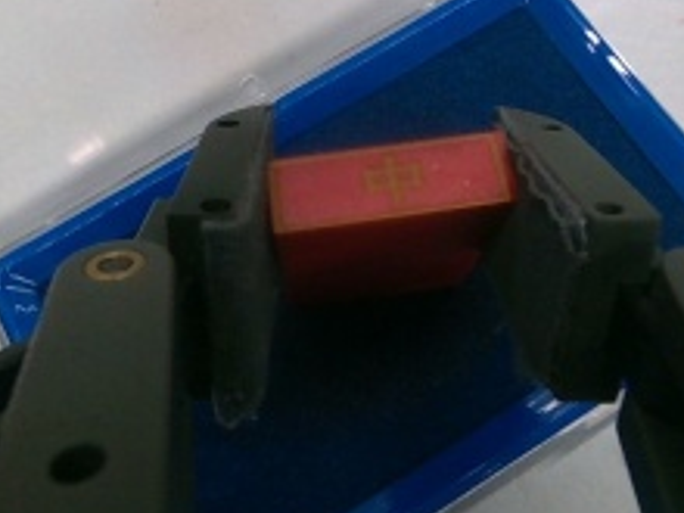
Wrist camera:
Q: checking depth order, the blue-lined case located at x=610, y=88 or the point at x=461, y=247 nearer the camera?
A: The point at x=461, y=247
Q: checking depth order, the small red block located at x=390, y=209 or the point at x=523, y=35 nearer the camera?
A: The small red block located at x=390, y=209
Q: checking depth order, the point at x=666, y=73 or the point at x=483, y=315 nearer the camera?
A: The point at x=483, y=315
